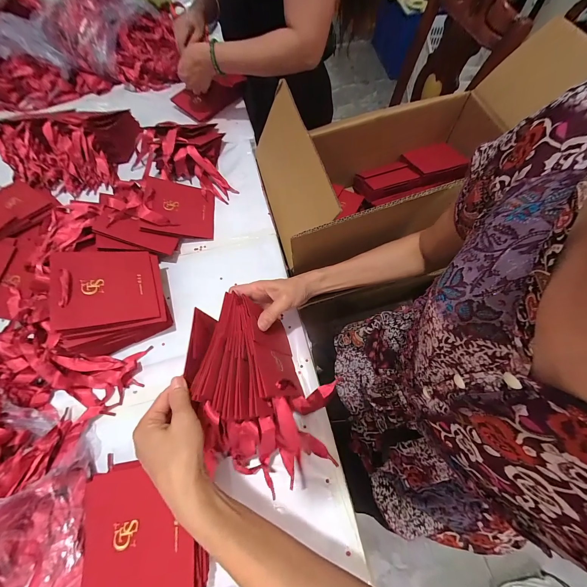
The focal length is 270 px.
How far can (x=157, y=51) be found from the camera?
90.1 centimetres

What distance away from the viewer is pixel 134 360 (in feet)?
1.513

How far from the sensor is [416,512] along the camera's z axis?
434 millimetres

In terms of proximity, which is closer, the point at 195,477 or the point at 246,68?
the point at 195,477

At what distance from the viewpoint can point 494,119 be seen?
0.733 meters

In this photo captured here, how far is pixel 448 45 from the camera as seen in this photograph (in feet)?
3.110

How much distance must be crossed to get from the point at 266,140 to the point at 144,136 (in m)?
0.295

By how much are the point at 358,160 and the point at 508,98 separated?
0.388 m

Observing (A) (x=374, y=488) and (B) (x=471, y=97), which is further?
(B) (x=471, y=97)

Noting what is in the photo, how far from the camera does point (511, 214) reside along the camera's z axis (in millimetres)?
209

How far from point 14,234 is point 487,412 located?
85.2 cm

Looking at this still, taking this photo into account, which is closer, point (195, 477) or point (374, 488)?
point (195, 477)

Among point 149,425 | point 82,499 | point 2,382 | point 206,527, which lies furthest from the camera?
point 2,382

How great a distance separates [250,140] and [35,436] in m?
0.757

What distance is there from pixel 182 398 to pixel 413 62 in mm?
1318

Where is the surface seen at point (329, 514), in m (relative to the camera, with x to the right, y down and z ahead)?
(0.050, 0.306, 0.374)

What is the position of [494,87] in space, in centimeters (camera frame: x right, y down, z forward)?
(50.3, -51.5, 67.5)

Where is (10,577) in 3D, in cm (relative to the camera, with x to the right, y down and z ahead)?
(-33.1, 33.2, 31.6)

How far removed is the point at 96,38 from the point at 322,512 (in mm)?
1326

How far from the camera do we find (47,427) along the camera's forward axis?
0.421 m

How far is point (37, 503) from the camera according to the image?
0.350 m

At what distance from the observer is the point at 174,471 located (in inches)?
9.51

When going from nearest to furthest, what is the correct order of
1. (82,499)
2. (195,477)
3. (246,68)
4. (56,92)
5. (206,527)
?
(206,527), (195,477), (82,499), (246,68), (56,92)
